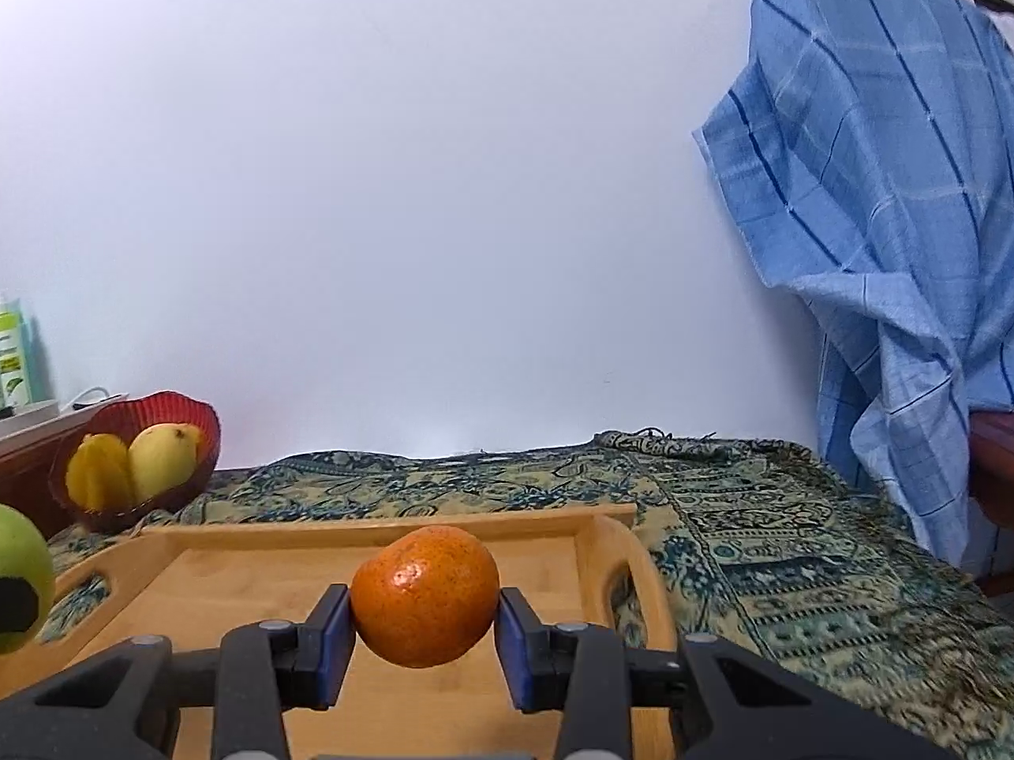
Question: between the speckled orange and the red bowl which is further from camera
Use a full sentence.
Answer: In terms of distance to the camera, between the speckled orange and the red bowl the larger belongs to the red bowl.

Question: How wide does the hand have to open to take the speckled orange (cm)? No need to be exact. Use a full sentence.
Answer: To fit around the speckled orange, the fingers should spread 4 centimetres.

